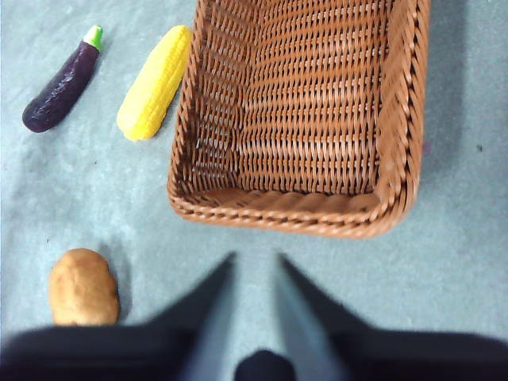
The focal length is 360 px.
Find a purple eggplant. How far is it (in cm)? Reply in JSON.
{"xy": [57, 98], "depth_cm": 47.2}
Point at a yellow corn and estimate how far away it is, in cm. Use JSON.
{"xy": [141, 113], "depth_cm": 37.5}
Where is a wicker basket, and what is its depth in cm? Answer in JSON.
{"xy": [300, 121], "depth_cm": 30.7}
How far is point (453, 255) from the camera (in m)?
0.241
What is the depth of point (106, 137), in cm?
44.6
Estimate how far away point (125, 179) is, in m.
0.412
